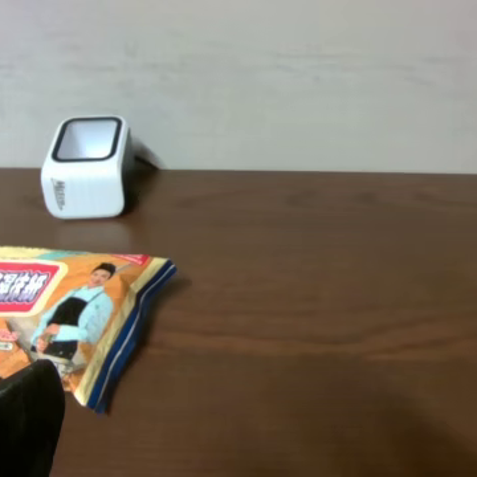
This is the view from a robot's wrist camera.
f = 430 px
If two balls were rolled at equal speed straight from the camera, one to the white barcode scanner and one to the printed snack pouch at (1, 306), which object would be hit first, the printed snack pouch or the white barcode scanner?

the printed snack pouch

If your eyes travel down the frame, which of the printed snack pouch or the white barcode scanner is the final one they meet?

the printed snack pouch

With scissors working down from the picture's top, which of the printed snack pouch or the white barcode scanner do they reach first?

the white barcode scanner

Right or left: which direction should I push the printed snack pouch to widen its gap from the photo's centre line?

left

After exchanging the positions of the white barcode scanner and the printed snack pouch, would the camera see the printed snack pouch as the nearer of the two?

no

